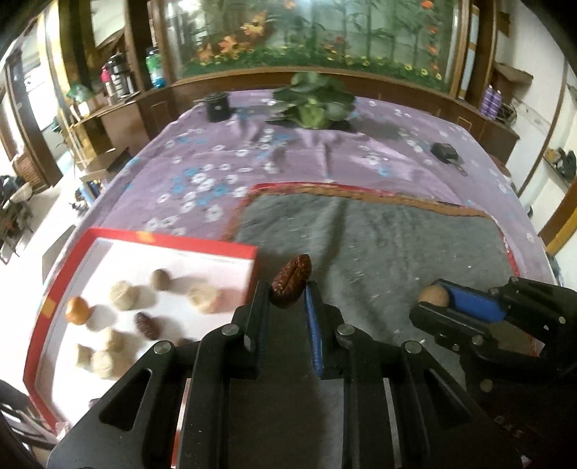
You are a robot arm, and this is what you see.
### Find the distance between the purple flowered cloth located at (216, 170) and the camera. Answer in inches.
12.7 inches

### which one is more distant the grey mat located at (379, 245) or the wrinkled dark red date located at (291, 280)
the grey mat

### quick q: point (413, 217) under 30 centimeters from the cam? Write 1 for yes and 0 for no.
1

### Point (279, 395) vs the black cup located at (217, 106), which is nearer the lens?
point (279, 395)

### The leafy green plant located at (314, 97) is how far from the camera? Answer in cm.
34.5 centimeters

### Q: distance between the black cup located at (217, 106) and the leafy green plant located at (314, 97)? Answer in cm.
22.3 centimeters

